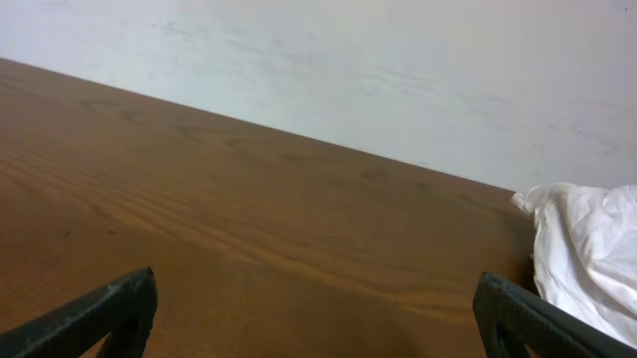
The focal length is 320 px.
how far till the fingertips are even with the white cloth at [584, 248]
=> Looks like 17 centimeters.
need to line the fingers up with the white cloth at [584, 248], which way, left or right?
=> Right for the white cloth at [584, 248].
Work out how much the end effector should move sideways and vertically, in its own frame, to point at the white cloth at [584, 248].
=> It's 25 centimeters to the right and 11 centimeters down in the gripper's frame.
